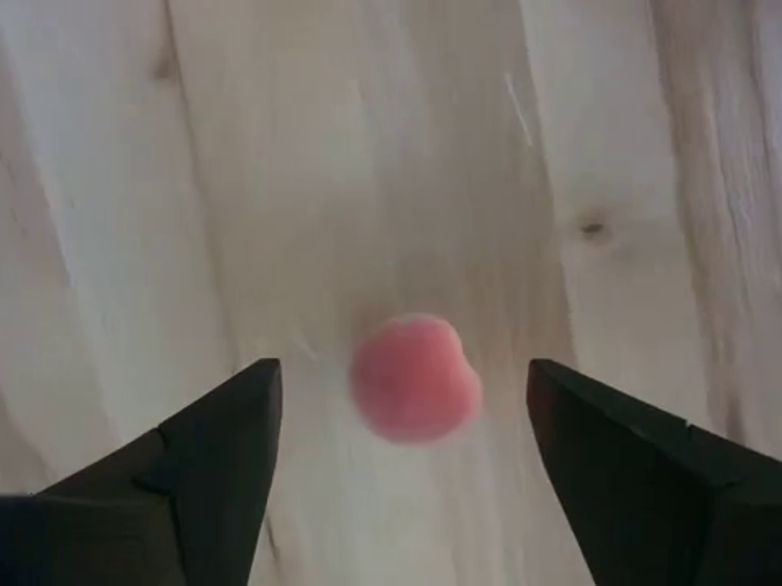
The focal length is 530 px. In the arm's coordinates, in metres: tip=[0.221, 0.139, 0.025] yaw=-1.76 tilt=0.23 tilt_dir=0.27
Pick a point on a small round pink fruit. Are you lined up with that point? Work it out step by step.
Small round pink fruit: at (416, 378)
Where the gripper would land: (420, 346)
Offset right in the picture ≈ -0.001 m
Offset up in the picture ≈ -0.007 m
Picture right, in the arm's axes = (cos(yaw), sin(yaw)) = (cos(-1.76), sin(-1.76)) = (-0.188, -0.982)
Picture up, in the arm's axes = (-sin(yaw), cos(yaw)) = (0.982, -0.188)
Move = offset right × picture right + offset up × picture up = -0.001 × (-0.188, -0.982) + (-0.007) × (0.982, -0.188) = (-0.007, 0.002) m
Goal = tip + move = (0.221, 0.139) + (-0.007, 0.002) = (0.214, 0.141) m
Distance to move = √((-0.007)² + 0.002²) = 0.007 m
Lined up (within 0.02 m)? 0.007 < 0.02, so yes
